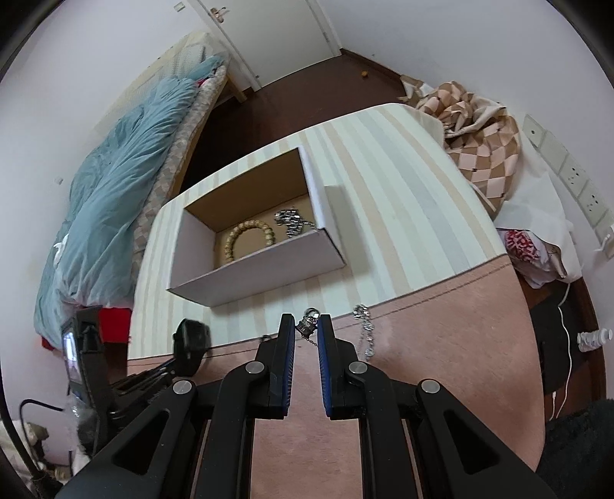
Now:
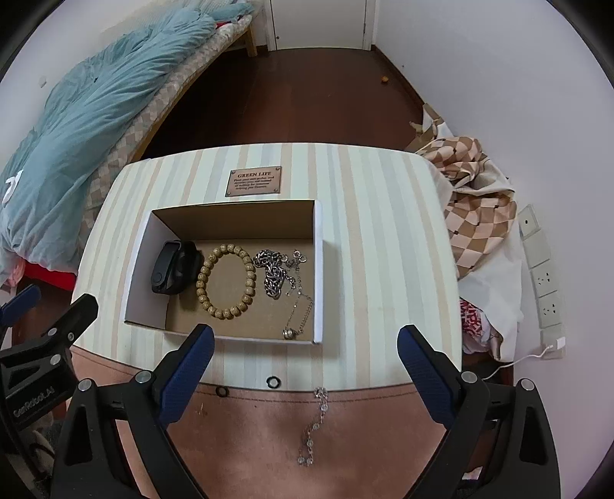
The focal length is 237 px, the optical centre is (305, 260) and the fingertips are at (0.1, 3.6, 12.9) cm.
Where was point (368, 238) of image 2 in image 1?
[365, 170]
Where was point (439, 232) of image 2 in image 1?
[427, 145]
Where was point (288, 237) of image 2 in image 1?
[297, 195]
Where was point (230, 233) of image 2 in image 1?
[249, 209]
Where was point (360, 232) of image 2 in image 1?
[356, 168]
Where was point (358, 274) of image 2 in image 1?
[365, 197]
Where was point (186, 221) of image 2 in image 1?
[211, 209]
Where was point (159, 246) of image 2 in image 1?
[194, 234]
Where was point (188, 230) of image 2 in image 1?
[216, 219]
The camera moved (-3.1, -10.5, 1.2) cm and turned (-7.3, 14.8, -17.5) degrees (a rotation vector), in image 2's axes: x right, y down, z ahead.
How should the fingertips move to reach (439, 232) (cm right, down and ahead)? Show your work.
Match in image 1: (427, 145)
Lens distortion: too large to triangulate
Estimated depth ~ 26.5 cm
Right of the camera ~ 17.0 cm
Down from the camera ~ -3.5 cm
Offset = (right, down, depth) - fingertips = (17.0, -3.5, 26.5) - (0.1, 3.6, 12.9) = (16.9, -7.1, 13.6) cm
If I closed now, would that point be between the fingertips? no
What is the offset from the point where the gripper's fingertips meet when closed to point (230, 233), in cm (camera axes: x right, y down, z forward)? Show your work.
Match in image 1: (249, 209)
Lens distortion: small
With the camera's turn undone = (249, 209) rotated by (7.3, -14.8, 17.5) degrees = (202, 143)
Shift in y = 143 - 233 = -90 px
Pixels from centre = 143 - 260 = -117 px
Depth = (focal length * move down - pixels from centre * move ahead) / shift = (237 * (-10.5) - (-117) * 1.2) / (-90) = (-2488.5 - (-140.4)) / (-90) = -2348.1 / (-90) = 26.1 cm
Right of the camera ~ -8.6 cm
Down from the camera ~ -3.1 cm
Offset = (right, down, depth) - fingertips = (-8.6, -3.1, 26.1) - (0.1, 3.6, 12.9) = (-8.7, -6.7, 13.2) cm
If I closed now, would that point be between the fingertips? no
